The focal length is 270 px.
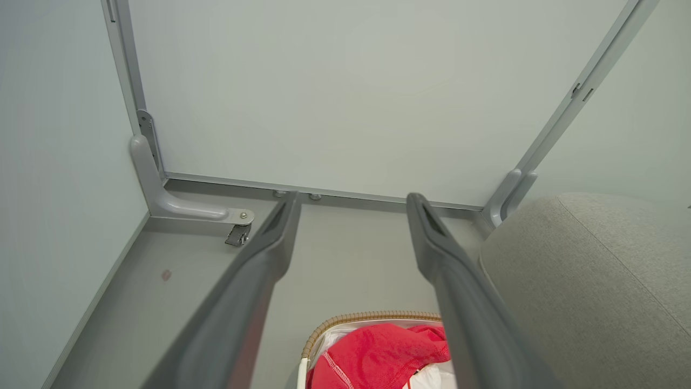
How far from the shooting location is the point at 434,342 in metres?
0.376

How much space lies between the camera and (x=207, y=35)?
0.466 m

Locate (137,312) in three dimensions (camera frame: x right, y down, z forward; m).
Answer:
(-0.385, 0.234, 0.462)

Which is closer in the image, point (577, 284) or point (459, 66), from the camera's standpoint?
point (577, 284)

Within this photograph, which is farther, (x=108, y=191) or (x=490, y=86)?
(x=490, y=86)

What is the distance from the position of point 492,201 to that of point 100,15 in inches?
38.67

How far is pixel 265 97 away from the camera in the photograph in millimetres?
552

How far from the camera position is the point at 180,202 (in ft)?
1.806

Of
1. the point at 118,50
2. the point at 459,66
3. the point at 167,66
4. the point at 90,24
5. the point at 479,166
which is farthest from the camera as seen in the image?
the point at 479,166

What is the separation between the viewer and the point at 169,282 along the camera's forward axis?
0.518 metres

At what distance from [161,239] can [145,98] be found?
310 millimetres

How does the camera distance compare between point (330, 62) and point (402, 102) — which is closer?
point (330, 62)

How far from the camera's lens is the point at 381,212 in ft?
2.737

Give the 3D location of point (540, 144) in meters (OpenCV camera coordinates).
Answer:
(0.546, -0.117, 0.726)

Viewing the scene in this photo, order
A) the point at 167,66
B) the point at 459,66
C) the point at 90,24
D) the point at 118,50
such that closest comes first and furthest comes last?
1. the point at 90,24
2. the point at 118,50
3. the point at 167,66
4. the point at 459,66

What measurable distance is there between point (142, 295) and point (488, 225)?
3.046 feet

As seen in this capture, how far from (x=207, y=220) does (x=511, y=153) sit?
0.805m

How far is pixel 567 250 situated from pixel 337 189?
1.686 ft

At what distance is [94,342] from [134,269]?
5.67 inches

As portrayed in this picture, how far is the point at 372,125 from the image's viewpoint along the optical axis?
2.052 ft

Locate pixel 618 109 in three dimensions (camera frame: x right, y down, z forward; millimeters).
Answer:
(743, -207, 677)

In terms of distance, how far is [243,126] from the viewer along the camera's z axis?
58.7 cm

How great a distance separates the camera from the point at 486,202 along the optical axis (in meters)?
0.850
